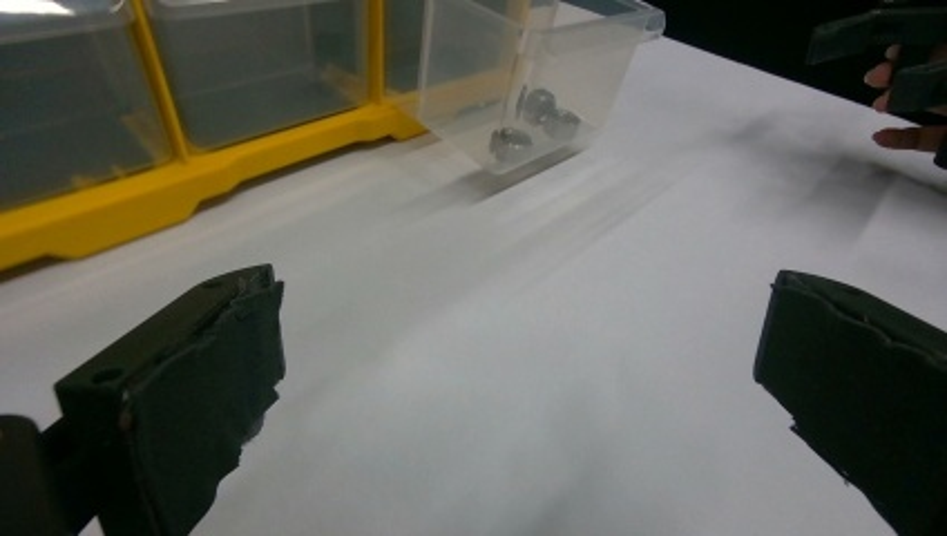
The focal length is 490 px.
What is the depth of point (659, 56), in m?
0.534
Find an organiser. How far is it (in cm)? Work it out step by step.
Position in the image: (264, 61)
Opposite edges: (168, 74), (365, 74)
Span in pixels = 365 - 168 = 197 px
Physical span ≈ 10.9 cm
Distance from the camera = focal length * physical span / span in pixels = 490 * 10.9 / 197 = 27.1 cm
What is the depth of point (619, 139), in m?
0.375
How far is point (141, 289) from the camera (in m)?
0.208
